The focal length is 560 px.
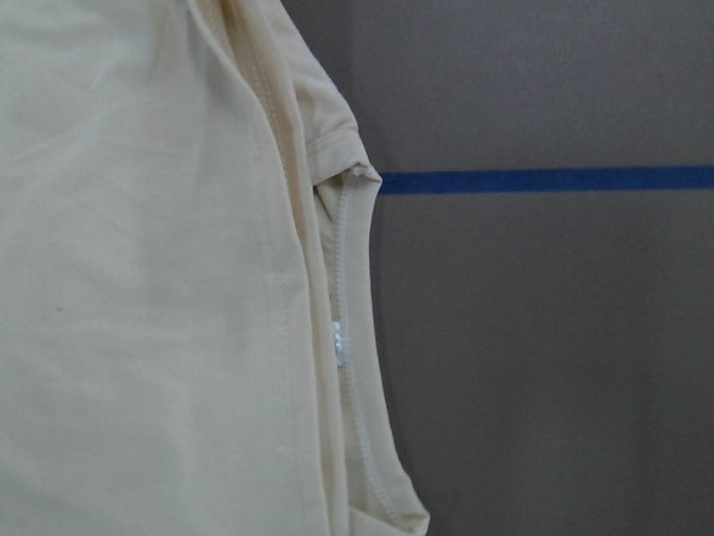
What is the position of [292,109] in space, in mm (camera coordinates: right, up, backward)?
(-30, 74, -261)

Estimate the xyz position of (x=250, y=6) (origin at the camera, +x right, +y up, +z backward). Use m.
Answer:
(-0.051, 0.125, -0.266)

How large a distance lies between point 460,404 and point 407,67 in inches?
6.01

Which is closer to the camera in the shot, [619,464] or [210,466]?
[619,464]

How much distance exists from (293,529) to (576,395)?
13.7 cm

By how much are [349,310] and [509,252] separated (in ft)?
0.248

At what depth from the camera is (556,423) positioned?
0.794 feet

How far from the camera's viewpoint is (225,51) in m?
0.268

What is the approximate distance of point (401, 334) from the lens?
0.251 meters

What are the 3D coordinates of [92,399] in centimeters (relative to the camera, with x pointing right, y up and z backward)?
(-12.4, -6.2, -26.5)

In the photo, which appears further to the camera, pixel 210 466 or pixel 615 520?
pixel 210 466

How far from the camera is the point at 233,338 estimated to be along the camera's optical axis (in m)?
0.255

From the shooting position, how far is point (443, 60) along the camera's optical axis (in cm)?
25.2

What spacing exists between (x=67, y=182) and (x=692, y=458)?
30.3 cm

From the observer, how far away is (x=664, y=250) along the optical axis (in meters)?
0.239

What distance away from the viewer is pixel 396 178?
0.254m

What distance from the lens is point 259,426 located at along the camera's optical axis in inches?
10.03

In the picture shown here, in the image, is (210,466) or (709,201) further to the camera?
(210,466)

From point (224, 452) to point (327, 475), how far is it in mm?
49

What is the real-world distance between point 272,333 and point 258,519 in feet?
0.275

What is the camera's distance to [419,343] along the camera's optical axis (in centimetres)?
25.0
